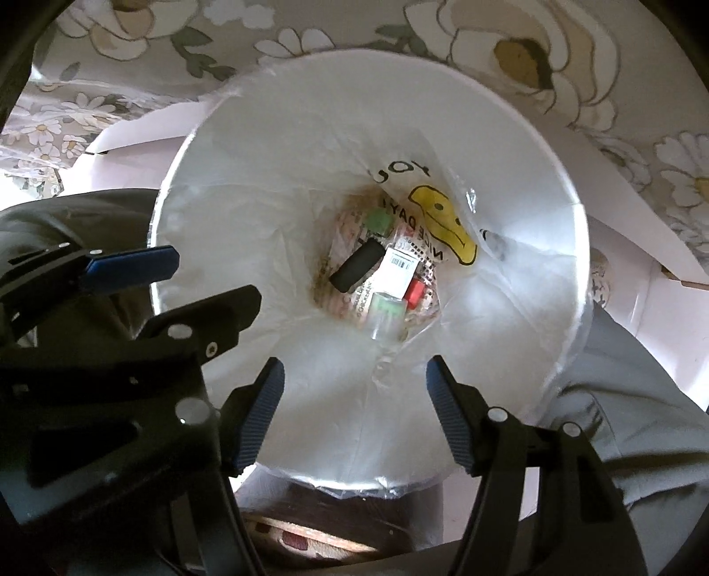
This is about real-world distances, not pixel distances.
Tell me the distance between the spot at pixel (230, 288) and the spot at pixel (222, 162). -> 10.6 cm
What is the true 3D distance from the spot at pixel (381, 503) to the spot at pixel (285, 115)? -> 30.5 cm
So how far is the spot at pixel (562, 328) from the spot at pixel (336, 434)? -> 15.3 cm
